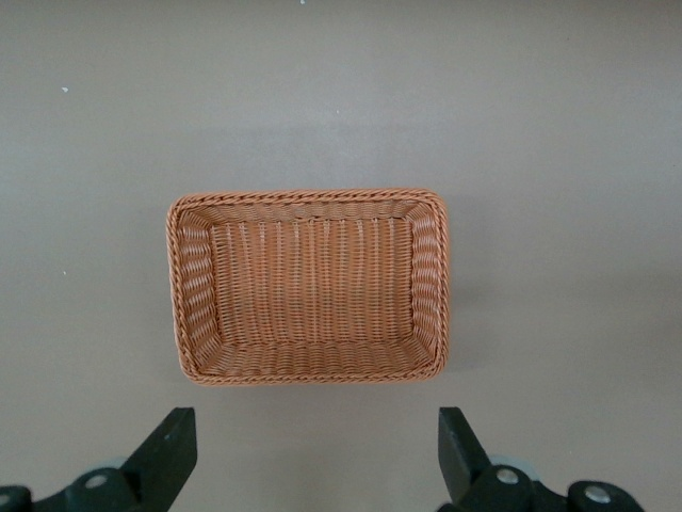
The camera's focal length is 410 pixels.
Please find the distance between the brown basket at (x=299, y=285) and the gripper's fingertips. Use centimeters. Format: JSON

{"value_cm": 40.1}

